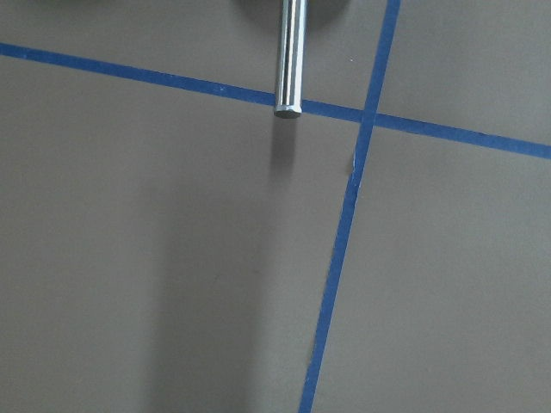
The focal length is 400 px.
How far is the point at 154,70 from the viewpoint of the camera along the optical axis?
324 mm

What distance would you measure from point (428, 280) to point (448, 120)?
127 millimetres

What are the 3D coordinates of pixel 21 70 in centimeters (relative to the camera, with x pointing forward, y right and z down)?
(33.3, -21.4, -11.4)

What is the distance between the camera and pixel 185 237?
32.8 centimetres

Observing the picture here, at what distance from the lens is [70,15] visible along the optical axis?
12.89 inches

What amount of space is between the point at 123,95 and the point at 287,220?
0.557 ft

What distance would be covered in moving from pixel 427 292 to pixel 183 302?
197mm

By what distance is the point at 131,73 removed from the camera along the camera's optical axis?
12.81 inches

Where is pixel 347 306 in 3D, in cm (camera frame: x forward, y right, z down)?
(32.0, 5.7, 8.2)

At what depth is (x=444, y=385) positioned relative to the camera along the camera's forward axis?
1.040 ft

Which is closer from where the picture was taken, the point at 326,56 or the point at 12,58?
the point at 326,56

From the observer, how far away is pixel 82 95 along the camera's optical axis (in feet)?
1.08

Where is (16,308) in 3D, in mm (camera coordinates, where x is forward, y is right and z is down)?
(344, -225, 90)

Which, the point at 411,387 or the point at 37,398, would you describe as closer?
the point at 411,387

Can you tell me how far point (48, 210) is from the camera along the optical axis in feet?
1.11

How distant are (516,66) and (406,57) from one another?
0.270ft

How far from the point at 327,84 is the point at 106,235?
0.721ft

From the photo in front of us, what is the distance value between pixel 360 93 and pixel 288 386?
0.800 feet

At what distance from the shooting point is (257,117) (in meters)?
0.32

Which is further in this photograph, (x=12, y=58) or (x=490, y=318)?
(x=12, y=58)

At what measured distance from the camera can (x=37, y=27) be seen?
0.33 meters
